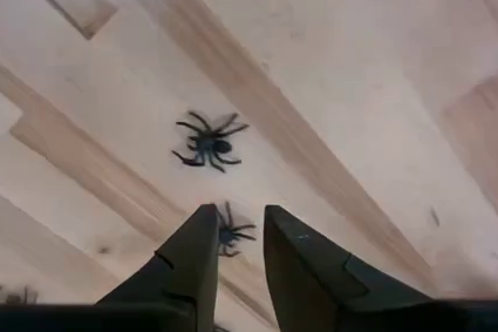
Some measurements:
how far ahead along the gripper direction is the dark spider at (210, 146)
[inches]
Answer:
about 2.8 in
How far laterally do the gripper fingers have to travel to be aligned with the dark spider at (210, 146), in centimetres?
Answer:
left: 1.2 cm
